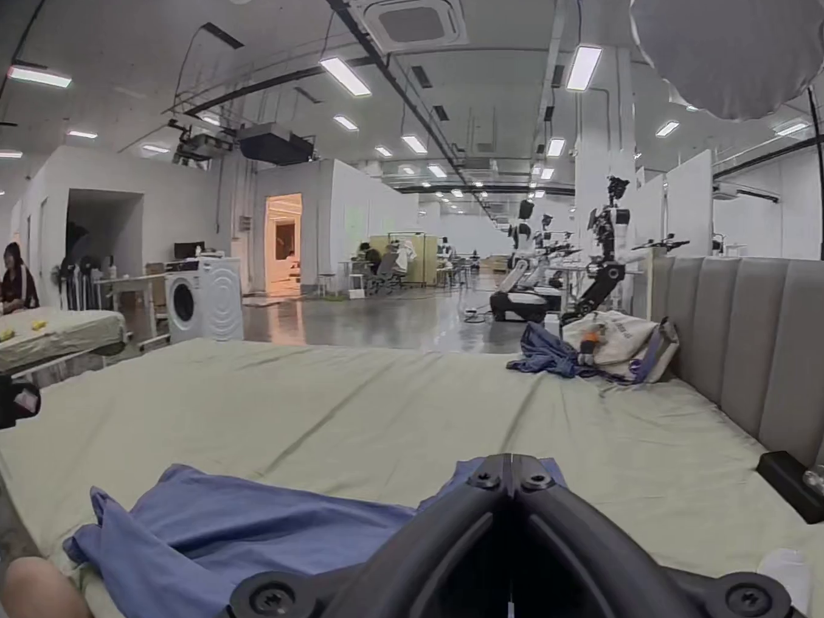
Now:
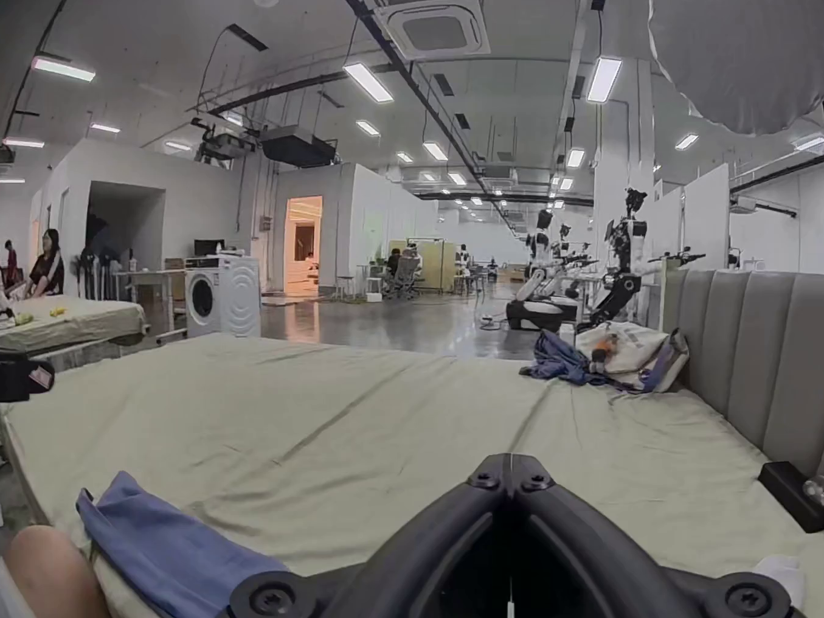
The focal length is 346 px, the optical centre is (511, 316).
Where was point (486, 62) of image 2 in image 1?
[464, 53]
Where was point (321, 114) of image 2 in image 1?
[299, 110]
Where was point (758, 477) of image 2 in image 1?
[756, 468]
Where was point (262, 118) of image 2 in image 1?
[239, 116]
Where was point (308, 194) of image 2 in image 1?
[287, 192]
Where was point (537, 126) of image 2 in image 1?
[517, 116]
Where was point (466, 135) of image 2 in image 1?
[444, 127]
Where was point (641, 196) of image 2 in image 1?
[624, 184]
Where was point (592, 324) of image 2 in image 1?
[577, 314]
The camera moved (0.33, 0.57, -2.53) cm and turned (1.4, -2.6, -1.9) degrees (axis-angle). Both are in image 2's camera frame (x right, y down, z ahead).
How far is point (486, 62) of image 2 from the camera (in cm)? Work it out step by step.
In image 1: (464, 53)
Lens distortion: too large to triangulate
Depth ≈ 573.0 cm
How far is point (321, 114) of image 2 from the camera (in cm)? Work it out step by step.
In image 1: (299, 110)
Lens distortion: too large to triangulate
Depth ≈ 604.2 cm
